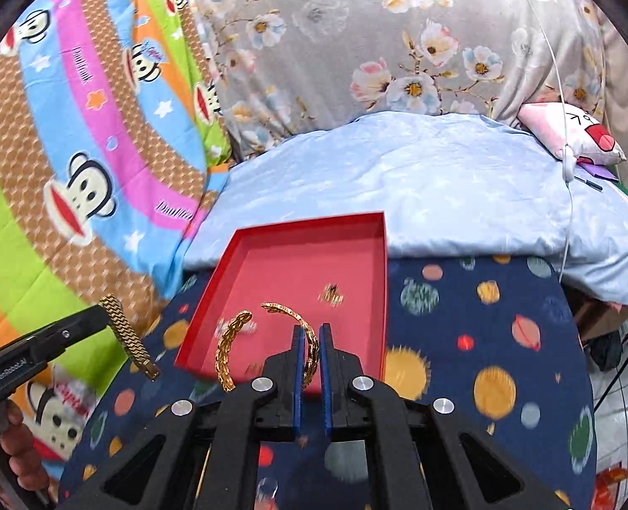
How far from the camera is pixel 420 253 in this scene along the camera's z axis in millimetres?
358

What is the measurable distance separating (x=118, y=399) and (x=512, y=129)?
1364 mm

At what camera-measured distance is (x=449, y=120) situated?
82.0 cm

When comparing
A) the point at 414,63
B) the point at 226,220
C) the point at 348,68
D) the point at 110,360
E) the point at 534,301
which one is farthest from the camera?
the point at 348,68

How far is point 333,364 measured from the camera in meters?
0.090

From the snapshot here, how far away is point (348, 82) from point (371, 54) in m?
0.157

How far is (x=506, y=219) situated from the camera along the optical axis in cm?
34.3

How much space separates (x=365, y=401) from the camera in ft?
0.225

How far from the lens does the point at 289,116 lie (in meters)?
1.025

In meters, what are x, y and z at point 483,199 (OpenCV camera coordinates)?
(0.317, -0.108, 0.405)

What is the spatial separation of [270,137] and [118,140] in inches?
28.91

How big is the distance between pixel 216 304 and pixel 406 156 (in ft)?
2.006

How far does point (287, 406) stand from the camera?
0.069 m

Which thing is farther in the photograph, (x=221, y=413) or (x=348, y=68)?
(x=348, y=68)

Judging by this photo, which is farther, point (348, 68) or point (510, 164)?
point (348, 68)

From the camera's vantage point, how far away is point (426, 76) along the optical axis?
76.1 cm

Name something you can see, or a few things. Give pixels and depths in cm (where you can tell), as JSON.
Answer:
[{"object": "gold leaf-pattern open bangle", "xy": [225, 350]}, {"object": "dark planet-print cloth", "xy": [478, 323], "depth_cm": 25.5}, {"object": "monkey-print quilt", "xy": [80, 176]}, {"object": "pink face cushion", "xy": [575, 130]}, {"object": "red tray", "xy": [377, 281]}, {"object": "hanging white cord", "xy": [563, 113]}]

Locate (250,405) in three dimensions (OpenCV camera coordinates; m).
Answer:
(-0.019, 0.044, 0.066)
